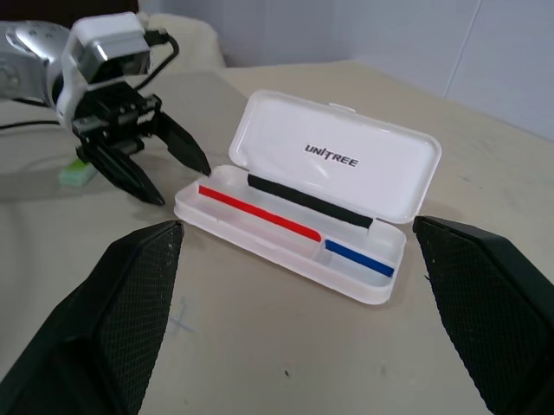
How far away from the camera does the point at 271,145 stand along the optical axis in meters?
0.33

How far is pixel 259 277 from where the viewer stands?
0.26m

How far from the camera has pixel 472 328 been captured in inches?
2.91

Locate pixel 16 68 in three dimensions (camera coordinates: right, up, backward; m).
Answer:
(-0.205, 0.111, -0.271)

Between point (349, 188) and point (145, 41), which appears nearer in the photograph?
point (145, 41)

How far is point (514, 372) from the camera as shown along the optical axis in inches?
2.43

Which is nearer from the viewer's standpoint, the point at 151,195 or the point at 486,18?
the point at 151,195

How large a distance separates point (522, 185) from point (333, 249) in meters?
0.28

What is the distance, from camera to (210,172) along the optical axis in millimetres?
311

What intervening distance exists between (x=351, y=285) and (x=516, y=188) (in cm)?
29.0

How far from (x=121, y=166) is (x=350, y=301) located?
7.77 inches

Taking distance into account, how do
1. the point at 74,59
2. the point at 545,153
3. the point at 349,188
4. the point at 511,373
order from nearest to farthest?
the point at 511,373
the point at 74,59
the point at 349,188
the point at 545,153

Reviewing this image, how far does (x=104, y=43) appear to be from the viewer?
0.22m

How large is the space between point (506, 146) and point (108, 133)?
1.733 ft

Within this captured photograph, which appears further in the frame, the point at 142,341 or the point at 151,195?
the point at 151,195

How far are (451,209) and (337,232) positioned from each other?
0.14 meters

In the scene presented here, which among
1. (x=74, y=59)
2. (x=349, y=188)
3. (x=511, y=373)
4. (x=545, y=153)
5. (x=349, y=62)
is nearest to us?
(x=511, y=373)

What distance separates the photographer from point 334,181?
0.31m

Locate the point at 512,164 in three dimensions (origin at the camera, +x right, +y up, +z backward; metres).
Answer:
(0.320, 0.056, -0.448)

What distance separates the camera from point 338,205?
0.31m

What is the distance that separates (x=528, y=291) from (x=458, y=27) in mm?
711

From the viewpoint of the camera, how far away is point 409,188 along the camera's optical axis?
0.29 meters

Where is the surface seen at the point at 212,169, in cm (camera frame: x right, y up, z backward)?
(-6.6, 4.2, -37.7)
